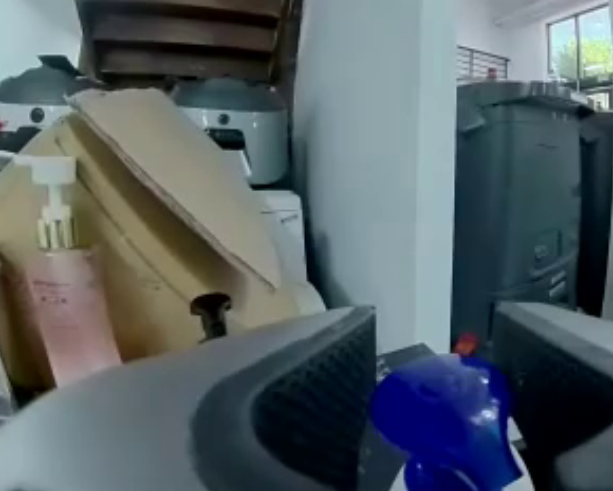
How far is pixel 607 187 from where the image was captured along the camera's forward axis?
2.979ft

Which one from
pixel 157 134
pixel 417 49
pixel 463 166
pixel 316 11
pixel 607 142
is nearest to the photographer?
pixel 157 134

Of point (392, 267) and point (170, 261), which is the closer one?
point (170, 261)

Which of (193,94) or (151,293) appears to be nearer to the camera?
(151,293)

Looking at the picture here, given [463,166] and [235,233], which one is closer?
[235,233]

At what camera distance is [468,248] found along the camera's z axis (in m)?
0.823

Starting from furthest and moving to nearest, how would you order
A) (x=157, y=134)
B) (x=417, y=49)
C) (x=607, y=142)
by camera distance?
(x=607, y=142) → (x=417, y=49) → (x=157, y=134)

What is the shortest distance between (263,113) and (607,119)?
147.0 cm

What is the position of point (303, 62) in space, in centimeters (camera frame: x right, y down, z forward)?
(-8.7, -116.4, 191.7)

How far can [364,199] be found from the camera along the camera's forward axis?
0.929m

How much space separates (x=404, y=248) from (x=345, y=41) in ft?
2.680

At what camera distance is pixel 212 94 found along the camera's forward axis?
1.213 m

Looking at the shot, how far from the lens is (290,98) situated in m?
2.217

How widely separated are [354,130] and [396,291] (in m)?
0.524

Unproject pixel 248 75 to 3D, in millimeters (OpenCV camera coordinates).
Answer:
(-462, -1121, 2081)

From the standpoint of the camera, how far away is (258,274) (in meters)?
0.346

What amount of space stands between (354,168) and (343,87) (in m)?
0.319

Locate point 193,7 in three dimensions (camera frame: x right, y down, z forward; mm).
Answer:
(-746, -1251, 1565)

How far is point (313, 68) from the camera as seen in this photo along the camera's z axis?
1.585 m

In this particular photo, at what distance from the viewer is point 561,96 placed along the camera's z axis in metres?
0.615

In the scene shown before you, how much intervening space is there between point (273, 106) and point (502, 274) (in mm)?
1099

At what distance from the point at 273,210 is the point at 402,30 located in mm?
620

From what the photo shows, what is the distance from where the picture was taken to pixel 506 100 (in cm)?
64.7
